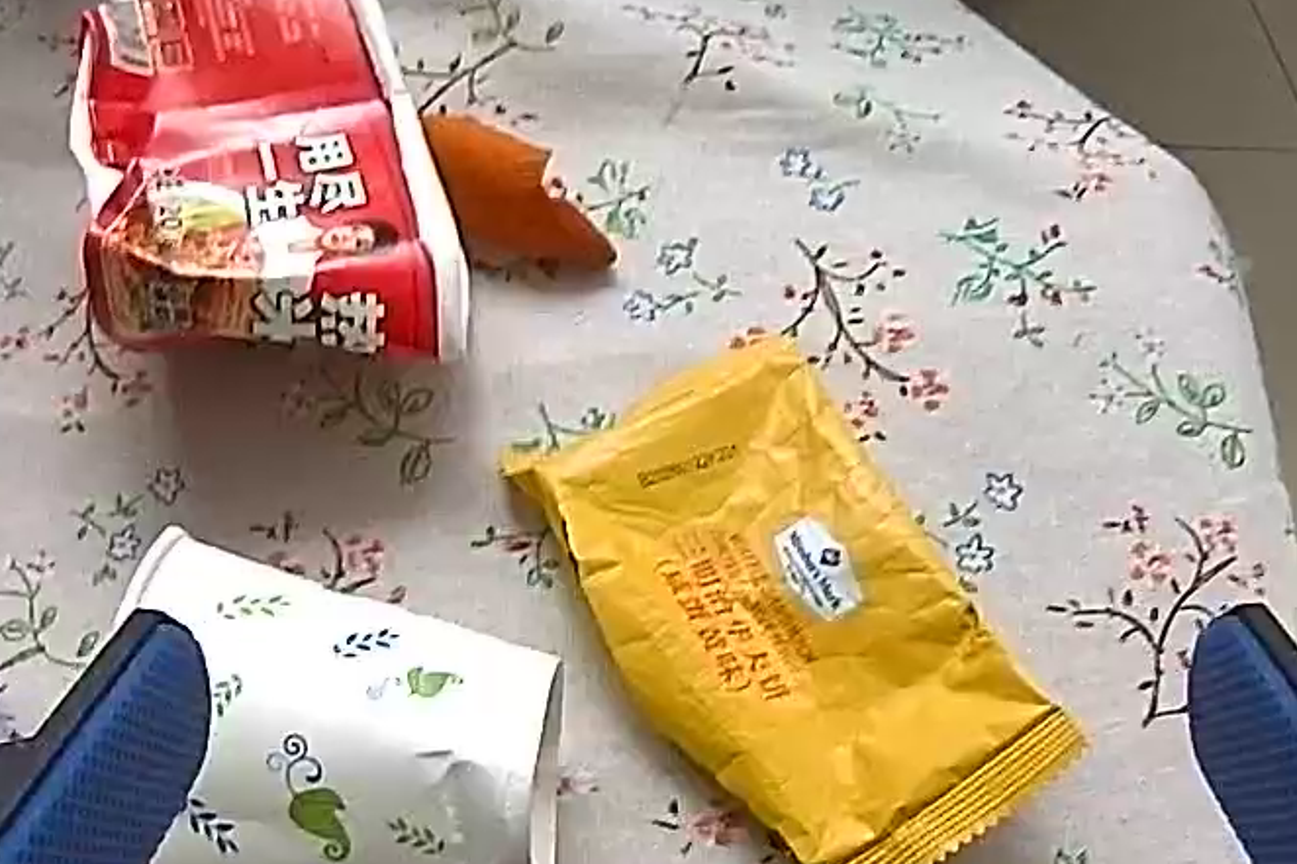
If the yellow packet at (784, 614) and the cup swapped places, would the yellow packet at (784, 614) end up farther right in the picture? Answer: no
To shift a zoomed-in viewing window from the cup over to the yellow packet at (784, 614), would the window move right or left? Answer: right
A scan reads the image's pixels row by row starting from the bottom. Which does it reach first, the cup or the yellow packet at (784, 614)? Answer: the cup
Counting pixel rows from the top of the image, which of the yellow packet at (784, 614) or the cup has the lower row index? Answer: the yellow packet
